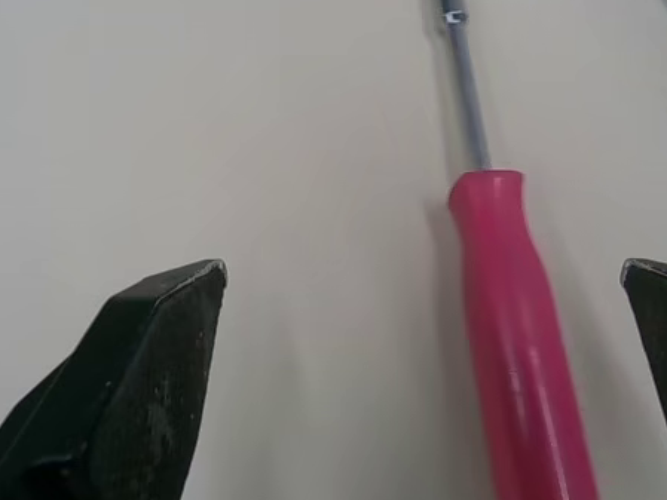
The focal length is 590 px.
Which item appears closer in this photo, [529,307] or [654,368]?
[654,368]

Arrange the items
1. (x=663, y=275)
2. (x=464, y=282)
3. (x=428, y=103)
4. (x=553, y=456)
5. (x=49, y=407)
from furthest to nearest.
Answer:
(x=428, y=103) > (x=464, y=282) > (x=553, y=456) > (x=663, y=275) > (x=49, y=407)

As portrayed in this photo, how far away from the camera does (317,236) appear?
0.153 meters

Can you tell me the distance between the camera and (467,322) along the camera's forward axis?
0.458 feet

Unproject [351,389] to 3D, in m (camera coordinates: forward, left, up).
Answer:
(0.141, -0.005, -0.033)

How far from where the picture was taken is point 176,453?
0.079 metres

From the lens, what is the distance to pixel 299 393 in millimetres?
139

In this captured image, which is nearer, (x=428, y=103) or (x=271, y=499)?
(x=271, y=499)

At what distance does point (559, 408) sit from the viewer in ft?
0.405

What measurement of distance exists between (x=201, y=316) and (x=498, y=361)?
71 mm

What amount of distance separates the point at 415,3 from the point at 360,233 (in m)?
0.079

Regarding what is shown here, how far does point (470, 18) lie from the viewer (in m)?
0.177

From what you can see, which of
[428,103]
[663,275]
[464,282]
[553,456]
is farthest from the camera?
[428,103]

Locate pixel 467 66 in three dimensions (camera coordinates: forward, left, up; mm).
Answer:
(168, -40, 54)

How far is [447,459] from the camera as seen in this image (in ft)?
0.453

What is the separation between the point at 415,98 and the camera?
0.167m

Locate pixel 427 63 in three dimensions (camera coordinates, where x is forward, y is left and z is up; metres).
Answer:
(0.171, -0.028, 0.056)

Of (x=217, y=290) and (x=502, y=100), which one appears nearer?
(x=217, y=290)

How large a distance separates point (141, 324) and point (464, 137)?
0.387 ft

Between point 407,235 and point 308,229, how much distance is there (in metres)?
0.026

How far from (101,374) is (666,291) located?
7.7cm

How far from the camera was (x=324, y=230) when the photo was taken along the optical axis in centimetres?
15.4

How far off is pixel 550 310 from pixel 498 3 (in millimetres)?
103
